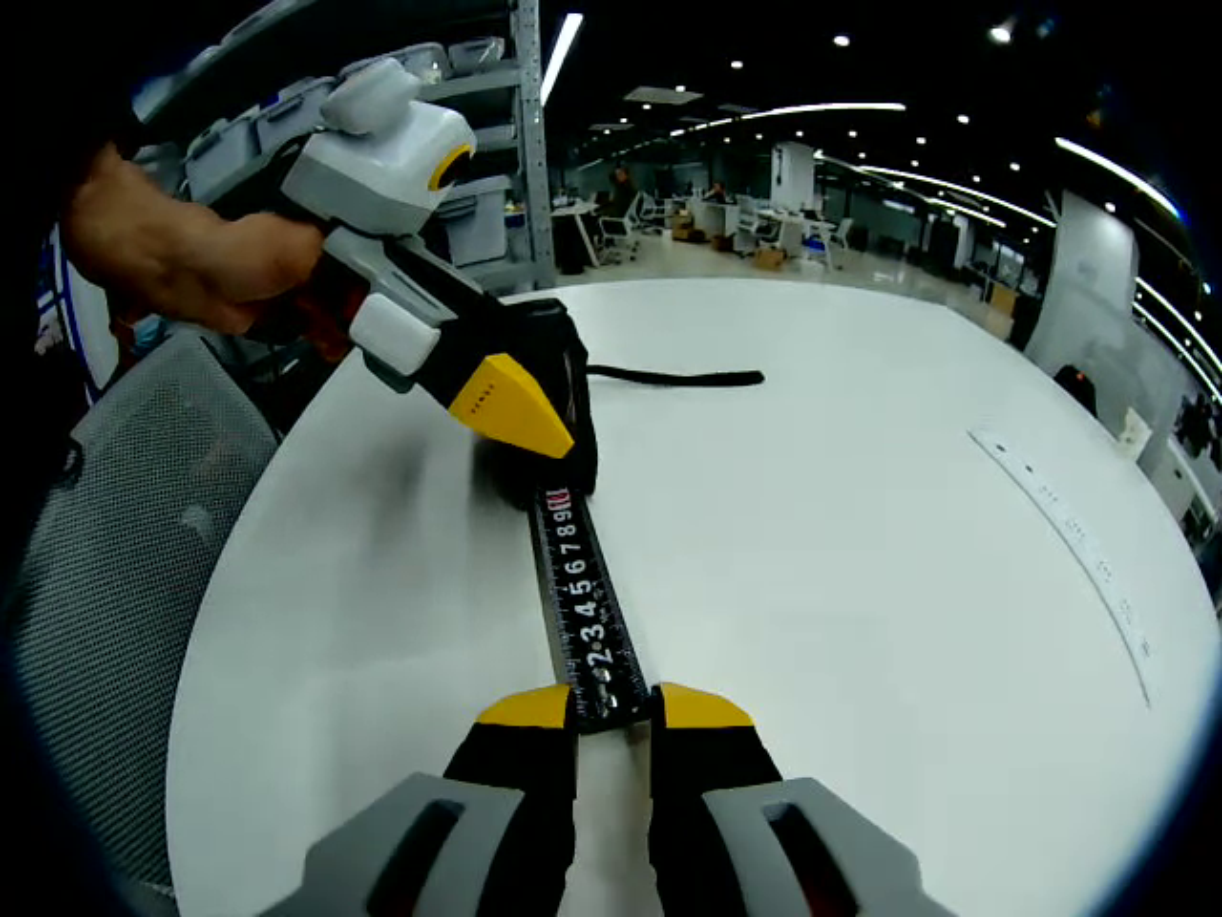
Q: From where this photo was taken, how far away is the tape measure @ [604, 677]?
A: 112mm
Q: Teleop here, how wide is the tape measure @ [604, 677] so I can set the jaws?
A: 23mm
